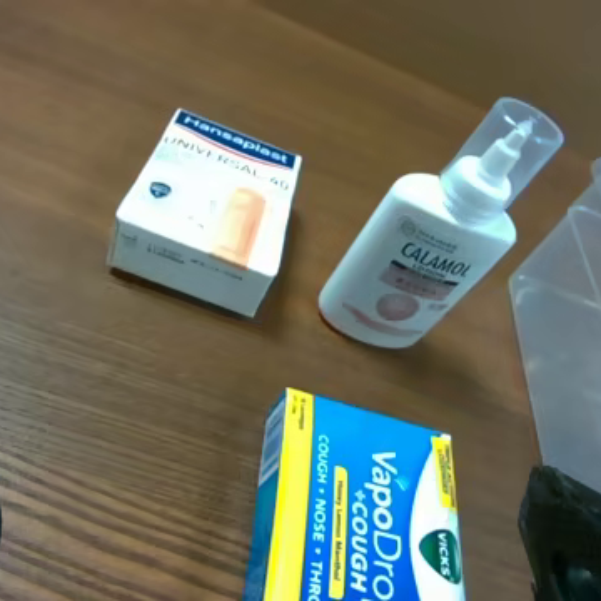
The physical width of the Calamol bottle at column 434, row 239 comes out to six centimetres.
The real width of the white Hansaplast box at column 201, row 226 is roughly eight centimetres.
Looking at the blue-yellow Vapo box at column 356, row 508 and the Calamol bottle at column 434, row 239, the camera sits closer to the blue-yellow Vapo box.
